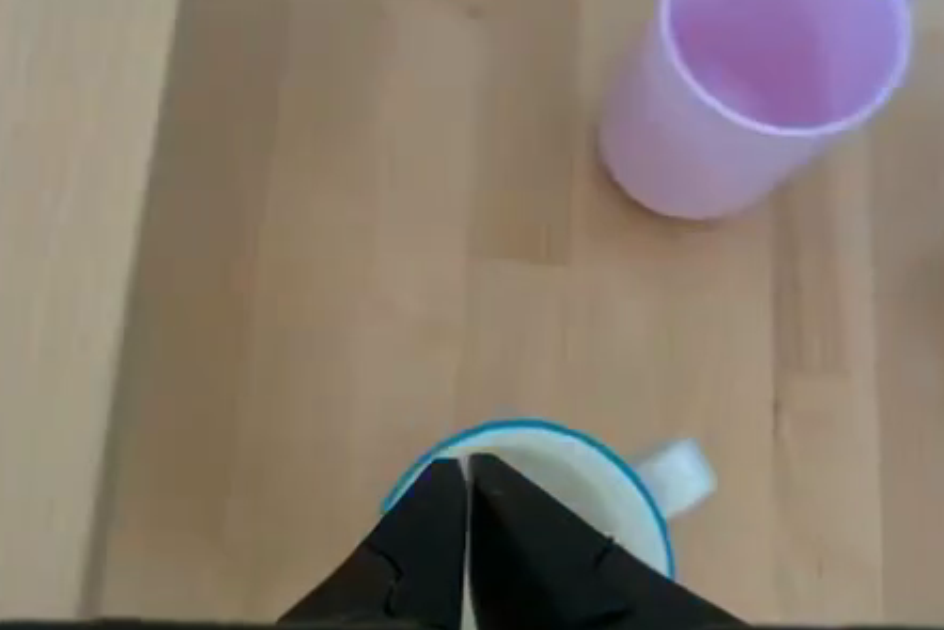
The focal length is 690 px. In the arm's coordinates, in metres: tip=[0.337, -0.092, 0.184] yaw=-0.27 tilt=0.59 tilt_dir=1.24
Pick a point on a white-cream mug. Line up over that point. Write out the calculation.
White-cream mug: at (573, 483)
Going straight down, the gripper lands at: (395, 529)
Offset right in the picture ≈ 0.047 m
Offset up in the picture ≈ 0.011 m
Picture right, in the arm's axes = (cos(yaw), sin(yaw)) = (cos(-0.27), sin(-0.27)) = (0.964, -0.267)
Picture up, in the arm's axes = (-sin(yaw), cos(yaw)) = (0.267, 0.964)
Move = offset right · picture right + offset up · picture up = 0.047 · (0.964, -0.267) + 0.011 · (0.267, 0.964) = (0.048, -0.002) m
New position = tip + move = (0.337, -0.092) + (0.048, -0.002) = (0.385, -0.094) m
Distance to move = √(0.048² + (-0.002)²) = 0.048 m
Lined up before the move (within 0.02 m)? 0.048 ≥ 0.02, so no
